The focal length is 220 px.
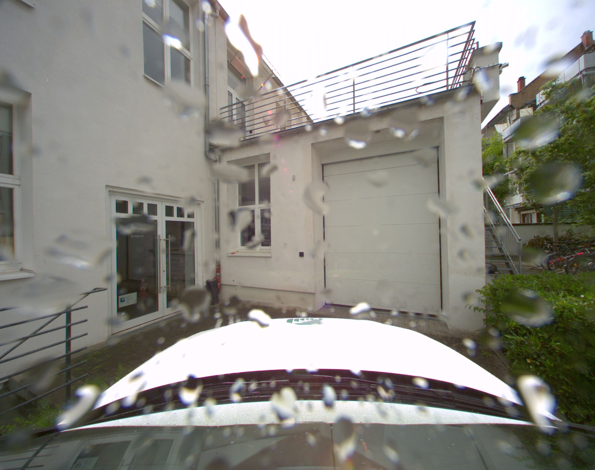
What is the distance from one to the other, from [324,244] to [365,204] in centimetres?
137

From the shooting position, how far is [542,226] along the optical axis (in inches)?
460

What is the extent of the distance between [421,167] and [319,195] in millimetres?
2242

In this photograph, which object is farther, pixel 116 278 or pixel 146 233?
pixel 146 233

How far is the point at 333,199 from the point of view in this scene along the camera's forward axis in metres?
5.41

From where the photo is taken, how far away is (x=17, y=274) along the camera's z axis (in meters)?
2.87

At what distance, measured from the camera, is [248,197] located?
24.3ft

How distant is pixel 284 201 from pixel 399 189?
2.56 metres

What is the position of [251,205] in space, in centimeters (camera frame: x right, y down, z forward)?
(-162, -89, 728)

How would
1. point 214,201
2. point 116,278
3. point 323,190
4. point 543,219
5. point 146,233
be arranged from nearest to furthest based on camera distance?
point 116,278, point 323,190, point 214,201, point 146,233, point 543,219

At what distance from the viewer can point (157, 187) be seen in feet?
15.1

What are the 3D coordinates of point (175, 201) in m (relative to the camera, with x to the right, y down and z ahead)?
(-2.88, -0.72, 5.05)

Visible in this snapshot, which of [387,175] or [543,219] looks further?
[543,219]

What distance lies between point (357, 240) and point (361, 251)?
0.26 meters

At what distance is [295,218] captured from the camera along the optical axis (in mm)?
5005

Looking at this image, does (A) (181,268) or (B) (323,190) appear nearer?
(B) (323,190)

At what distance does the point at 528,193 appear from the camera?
9280 millimetres

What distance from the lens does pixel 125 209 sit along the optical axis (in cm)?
415

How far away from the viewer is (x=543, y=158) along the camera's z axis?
7.41 metres

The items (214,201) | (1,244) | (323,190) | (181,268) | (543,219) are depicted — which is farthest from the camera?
(543,219)

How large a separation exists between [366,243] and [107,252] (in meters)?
4.96

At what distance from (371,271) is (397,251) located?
0.73 m

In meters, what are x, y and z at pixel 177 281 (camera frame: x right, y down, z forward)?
(-3.63, 1.38, 6.49)
